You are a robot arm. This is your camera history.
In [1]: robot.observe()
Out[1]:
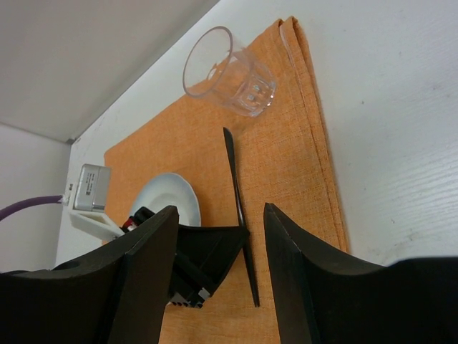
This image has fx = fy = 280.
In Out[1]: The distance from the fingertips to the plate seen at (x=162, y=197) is 0.287m.
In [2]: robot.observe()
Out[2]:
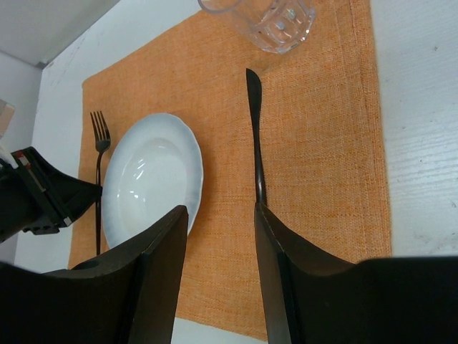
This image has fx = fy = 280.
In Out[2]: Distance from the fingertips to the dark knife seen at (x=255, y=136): 0.147m.
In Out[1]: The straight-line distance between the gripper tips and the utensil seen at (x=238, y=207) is 0.189m.
